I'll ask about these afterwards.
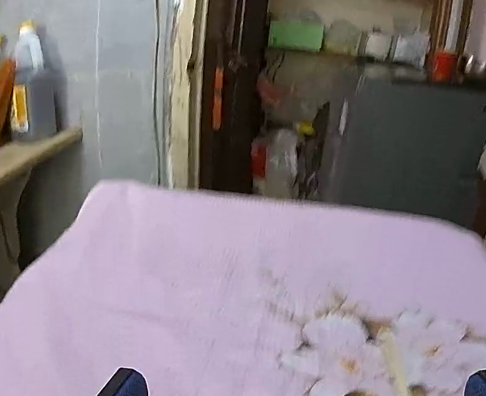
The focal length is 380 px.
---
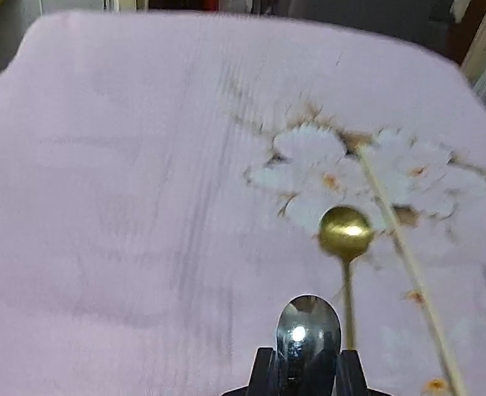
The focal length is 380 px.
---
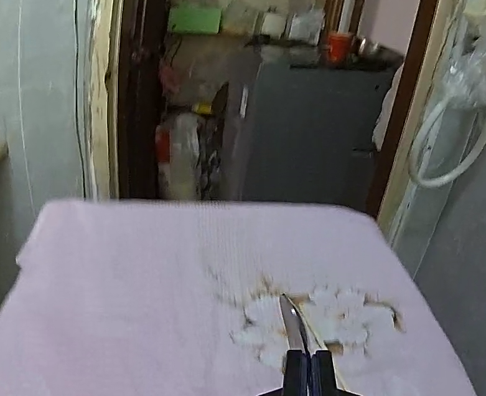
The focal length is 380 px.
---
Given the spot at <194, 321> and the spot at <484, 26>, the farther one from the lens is the spot at <484, 26>.
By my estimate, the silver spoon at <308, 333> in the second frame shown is 4.7 inches from the camera.
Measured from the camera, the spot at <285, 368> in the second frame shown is 4.5 inches away.
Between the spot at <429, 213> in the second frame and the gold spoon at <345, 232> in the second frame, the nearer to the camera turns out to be the gold spoon at <345, 232> in the second frame.
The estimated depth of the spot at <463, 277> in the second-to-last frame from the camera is 7.6 inches.
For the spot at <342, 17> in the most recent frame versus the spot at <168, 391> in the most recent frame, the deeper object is the spot at <342, 17> in the most recent frame.
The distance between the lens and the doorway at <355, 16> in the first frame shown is 69.2 inches.
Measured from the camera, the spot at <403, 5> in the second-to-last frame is 36.3 inches away.
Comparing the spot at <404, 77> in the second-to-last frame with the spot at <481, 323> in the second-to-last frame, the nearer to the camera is the spot at <481, 323> in the second-to-last frame.
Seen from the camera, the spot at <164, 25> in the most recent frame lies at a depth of 63.6 inches.
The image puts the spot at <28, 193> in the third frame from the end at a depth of 34.5 inches.
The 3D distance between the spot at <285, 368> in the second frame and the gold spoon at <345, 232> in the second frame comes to 3.8 inches.
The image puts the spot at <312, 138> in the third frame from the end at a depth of 67.6 inches.
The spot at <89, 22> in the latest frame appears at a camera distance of 26.1 inches.
